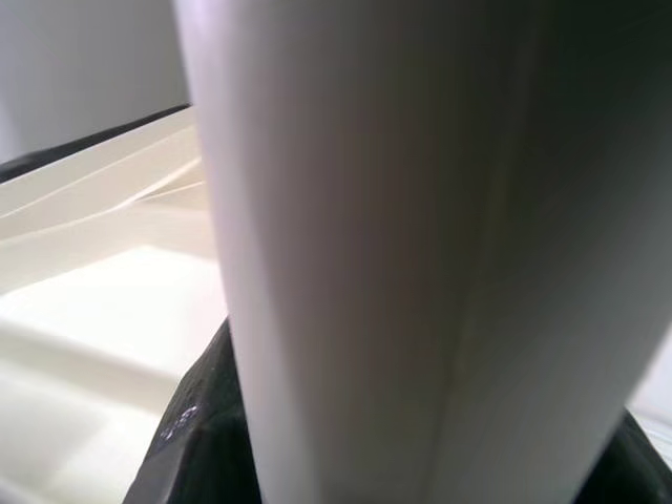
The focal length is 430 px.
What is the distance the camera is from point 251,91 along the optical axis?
0.140 ft

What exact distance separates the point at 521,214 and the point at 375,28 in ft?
0.078

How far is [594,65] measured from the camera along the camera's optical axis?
0.039 m

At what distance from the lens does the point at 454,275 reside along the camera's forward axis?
1.85 inches

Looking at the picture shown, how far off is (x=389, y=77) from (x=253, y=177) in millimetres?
19

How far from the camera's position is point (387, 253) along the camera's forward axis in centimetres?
4.6

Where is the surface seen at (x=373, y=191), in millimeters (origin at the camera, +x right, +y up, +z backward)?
(4, 6, -44)

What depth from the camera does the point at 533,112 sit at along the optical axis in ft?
0.132

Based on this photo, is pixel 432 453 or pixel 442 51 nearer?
pixel 442 51

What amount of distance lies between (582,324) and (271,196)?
0.150 ft

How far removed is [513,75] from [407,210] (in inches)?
0.63

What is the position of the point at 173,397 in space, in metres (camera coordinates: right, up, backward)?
(-0.025, -0.023, -0.065)

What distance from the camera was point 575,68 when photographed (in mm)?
39

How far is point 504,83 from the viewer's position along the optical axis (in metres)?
0.039

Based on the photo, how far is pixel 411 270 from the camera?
4.7 centimetres

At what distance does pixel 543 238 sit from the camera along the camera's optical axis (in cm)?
4.7

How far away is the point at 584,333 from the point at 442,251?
30 mm

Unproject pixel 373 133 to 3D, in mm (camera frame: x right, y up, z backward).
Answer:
(4, 11, -42)

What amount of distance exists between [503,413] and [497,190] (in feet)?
0.103
